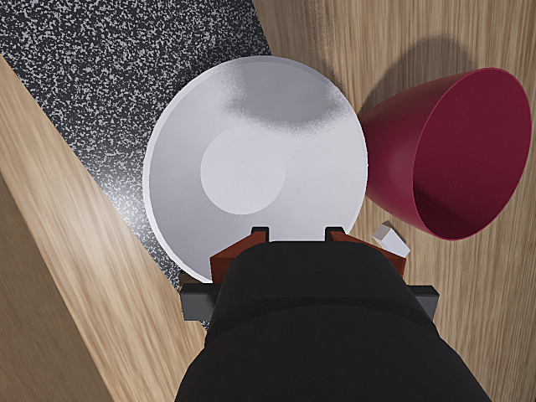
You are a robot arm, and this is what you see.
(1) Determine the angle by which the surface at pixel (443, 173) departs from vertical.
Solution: around 13 deg
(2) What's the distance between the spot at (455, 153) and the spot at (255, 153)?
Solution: around 274 mm
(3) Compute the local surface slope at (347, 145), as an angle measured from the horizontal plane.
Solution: around 62 deg
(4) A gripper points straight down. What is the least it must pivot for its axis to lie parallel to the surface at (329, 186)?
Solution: around 30 deg
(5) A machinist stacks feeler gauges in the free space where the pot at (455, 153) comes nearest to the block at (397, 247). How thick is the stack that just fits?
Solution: around 45 mm
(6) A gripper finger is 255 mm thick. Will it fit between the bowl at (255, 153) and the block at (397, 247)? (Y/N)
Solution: N
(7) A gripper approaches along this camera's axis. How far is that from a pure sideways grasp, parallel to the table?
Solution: around 64 deg
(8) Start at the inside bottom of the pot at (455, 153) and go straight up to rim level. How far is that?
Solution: around 126 mm
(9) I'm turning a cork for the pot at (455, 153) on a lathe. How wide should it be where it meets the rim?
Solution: around 169 mm
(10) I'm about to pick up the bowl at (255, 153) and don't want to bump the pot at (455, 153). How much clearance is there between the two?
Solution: around 15 mm
